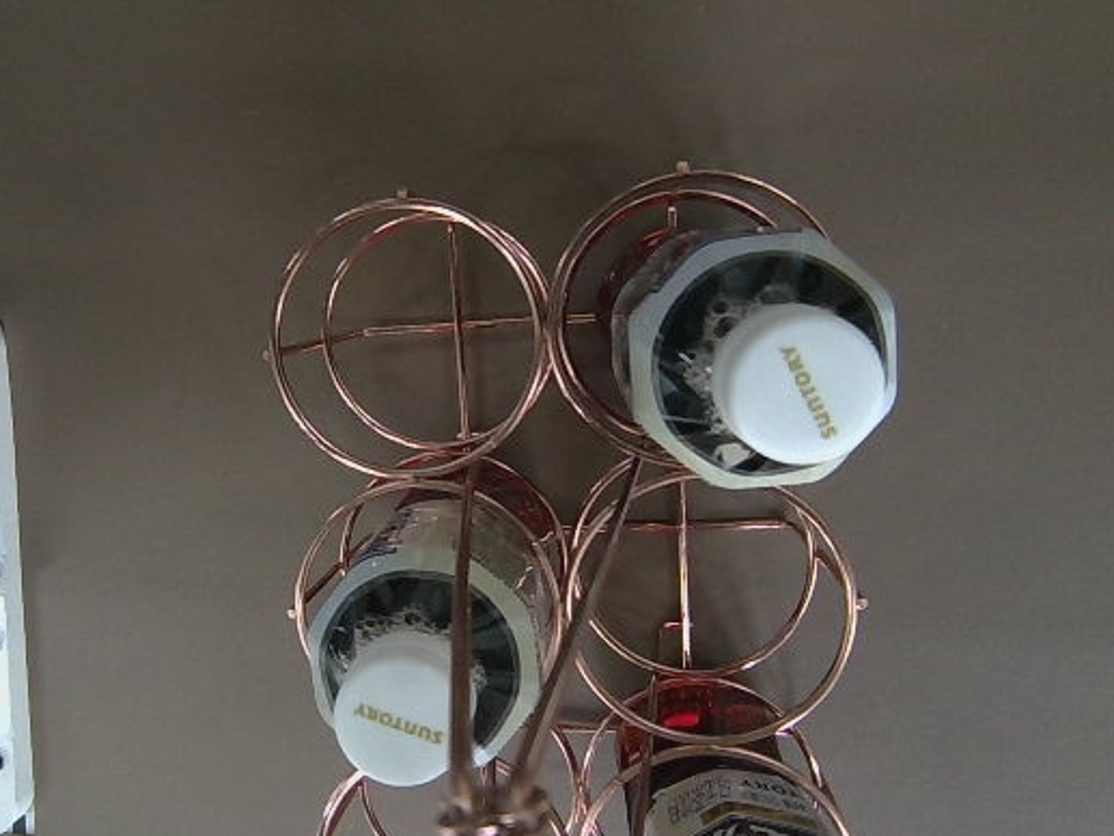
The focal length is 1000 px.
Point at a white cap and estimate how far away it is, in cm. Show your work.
Location: (798, 382)
Edges: (739, 323), (859, 443)
Size in the image = sqrt((859 - 739)^2 + (443 - 323)^2) = 170 px
Physical size ≈ 3.6 cm
Depth = focal length * physical size / size in the image = 1000 * 3.6 / 170 = 21.2 cm
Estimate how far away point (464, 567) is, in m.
0.250
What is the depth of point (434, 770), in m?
0.229
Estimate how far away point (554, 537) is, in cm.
42.1
